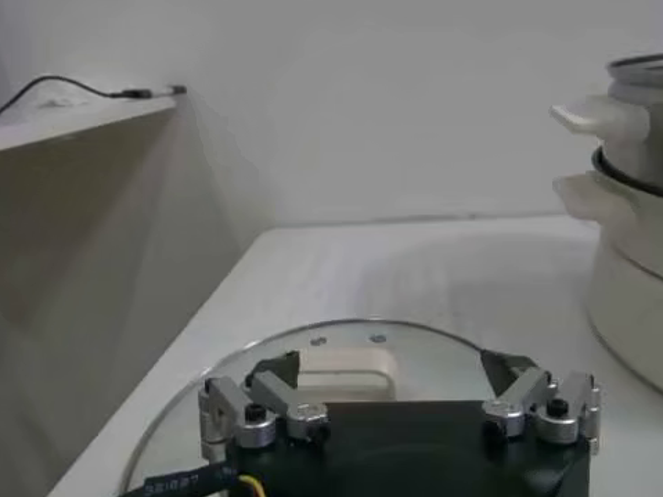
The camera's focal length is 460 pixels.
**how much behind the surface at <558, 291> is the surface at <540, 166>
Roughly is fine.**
Roughly 17 centimetres farther from the camera.

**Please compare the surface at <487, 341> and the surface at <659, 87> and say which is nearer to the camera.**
Closer: the surface at <659, 87>

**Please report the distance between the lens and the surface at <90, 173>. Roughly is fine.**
Maybe 76 centimetres.

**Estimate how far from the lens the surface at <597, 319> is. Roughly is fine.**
It's about 37 centimetres away.

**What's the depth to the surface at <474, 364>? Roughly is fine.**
It's about 37 centimetres away.

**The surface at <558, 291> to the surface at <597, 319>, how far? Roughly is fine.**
Somewhere around 9 centimetres.

